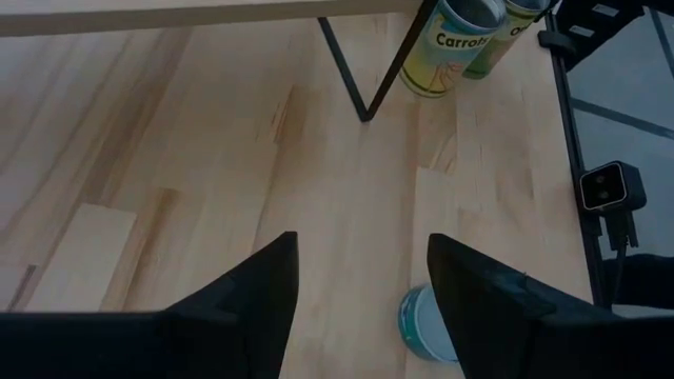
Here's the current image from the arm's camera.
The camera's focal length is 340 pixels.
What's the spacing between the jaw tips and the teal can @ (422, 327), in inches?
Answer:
6.9 in
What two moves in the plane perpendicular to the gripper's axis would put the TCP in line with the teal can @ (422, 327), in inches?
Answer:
right 2.1 in and down 5.0 in
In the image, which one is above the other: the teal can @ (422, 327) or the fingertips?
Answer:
the fingertips
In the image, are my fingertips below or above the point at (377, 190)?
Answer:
below
